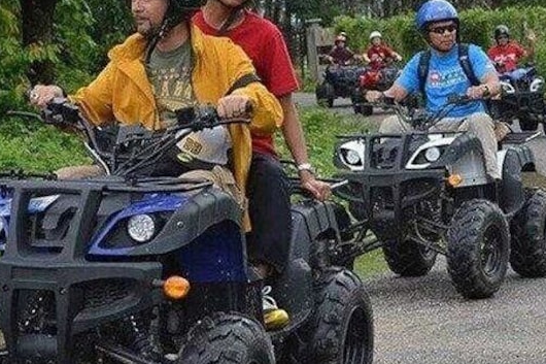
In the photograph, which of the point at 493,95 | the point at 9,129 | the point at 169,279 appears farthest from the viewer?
the point at 9,129

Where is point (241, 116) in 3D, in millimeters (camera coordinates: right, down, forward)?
(-116, -243, 5584)

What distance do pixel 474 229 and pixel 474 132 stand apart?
1.00m

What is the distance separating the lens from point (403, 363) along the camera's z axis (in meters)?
8.11

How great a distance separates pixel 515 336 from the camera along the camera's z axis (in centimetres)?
882

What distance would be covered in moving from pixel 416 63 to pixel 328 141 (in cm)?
1131

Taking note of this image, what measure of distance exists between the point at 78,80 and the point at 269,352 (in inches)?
666

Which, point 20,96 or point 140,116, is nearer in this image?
point 140,116

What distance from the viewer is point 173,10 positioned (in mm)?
5935

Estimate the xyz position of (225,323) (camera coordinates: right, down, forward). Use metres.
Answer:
(-0.17, 0.51, 5.46)

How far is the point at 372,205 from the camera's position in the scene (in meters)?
10.6

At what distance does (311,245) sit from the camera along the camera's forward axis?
269 inches

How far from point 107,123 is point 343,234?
352 centimetres

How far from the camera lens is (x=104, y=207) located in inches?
210

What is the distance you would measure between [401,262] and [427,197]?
1.25m

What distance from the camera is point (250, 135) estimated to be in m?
6.27

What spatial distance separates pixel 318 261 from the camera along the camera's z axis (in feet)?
23.0

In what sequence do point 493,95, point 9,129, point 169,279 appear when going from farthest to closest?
point 9,129 > point 493,95 > point 169,279

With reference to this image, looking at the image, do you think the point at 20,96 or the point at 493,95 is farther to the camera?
the point at 20,96

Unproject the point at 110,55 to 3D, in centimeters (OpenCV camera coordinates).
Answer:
(-67, -52, 625)

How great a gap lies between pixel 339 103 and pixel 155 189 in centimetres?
3512

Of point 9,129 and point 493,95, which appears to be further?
point 9,129

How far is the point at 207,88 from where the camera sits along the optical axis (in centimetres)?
610
